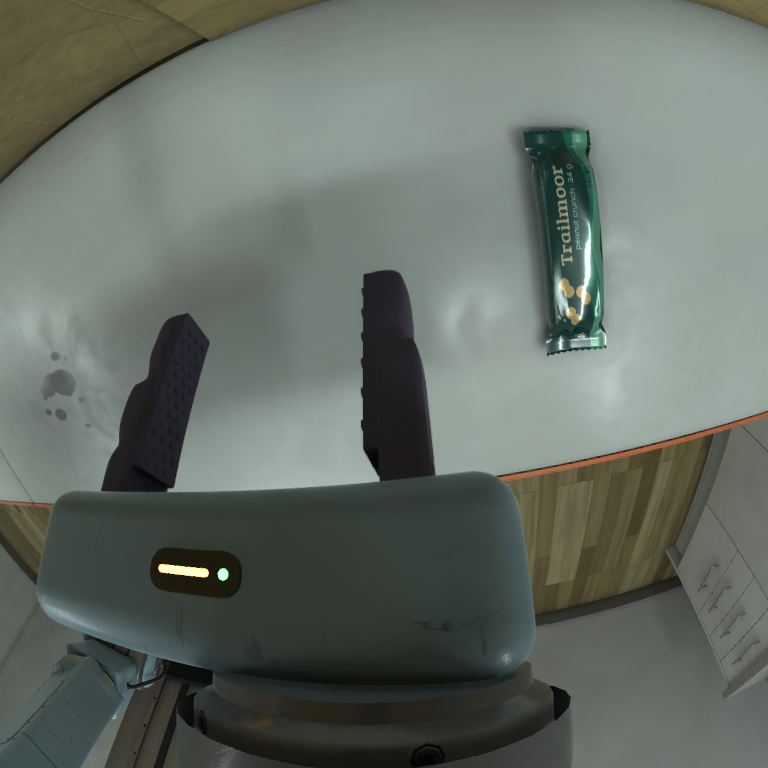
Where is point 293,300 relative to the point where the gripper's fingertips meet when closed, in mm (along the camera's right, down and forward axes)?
(-39, -14, 72)

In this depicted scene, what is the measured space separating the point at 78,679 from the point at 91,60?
514mm

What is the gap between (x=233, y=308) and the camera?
0.627 ft

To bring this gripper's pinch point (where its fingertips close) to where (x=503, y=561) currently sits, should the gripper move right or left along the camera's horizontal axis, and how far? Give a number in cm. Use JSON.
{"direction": "right", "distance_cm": 2.2}

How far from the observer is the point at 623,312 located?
0.179m

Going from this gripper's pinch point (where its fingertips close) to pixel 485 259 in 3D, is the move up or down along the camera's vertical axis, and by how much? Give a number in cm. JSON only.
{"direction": "up", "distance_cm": 3.1}

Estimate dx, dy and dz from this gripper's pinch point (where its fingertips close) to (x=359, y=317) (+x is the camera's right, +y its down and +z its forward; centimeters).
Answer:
(-0.7, -0.5, 7.5)

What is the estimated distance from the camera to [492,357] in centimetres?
19.6

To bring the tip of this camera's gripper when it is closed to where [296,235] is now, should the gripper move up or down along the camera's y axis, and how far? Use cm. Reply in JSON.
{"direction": "up", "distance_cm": 4.3}

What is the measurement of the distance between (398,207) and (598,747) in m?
2.208

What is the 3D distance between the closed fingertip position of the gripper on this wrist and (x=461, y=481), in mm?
74

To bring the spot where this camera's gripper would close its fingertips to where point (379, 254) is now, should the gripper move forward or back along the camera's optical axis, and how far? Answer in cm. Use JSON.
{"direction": "forward", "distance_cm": 6.0}

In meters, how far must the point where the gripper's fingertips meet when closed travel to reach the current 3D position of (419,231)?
0.072

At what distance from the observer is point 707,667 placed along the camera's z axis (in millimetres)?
1166

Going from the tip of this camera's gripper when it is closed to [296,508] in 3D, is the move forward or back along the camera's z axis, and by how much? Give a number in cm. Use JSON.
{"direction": "back", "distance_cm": 5.7}

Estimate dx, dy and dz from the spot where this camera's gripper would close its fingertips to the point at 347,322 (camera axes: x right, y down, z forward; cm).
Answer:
(-1.3, -0.3, 7.6)

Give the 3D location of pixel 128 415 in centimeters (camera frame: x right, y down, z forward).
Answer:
(-7.2, 0.9, 9.6)

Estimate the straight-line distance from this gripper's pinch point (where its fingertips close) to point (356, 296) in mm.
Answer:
72

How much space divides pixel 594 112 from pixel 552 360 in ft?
0.423

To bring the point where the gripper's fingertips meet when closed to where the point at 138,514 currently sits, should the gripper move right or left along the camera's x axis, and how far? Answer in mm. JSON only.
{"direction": "left", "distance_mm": 42}
